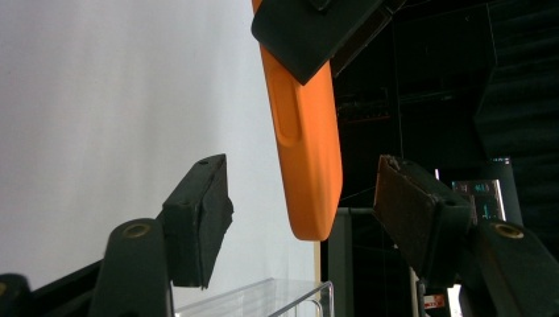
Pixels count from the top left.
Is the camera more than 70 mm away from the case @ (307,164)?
yes
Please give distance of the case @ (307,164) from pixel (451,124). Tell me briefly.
~2029 mm
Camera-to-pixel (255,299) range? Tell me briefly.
Close to 313 mm.
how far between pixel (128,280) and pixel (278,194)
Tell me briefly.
roughly 342 mm
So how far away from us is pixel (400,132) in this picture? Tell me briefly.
1132 mm from the camera.
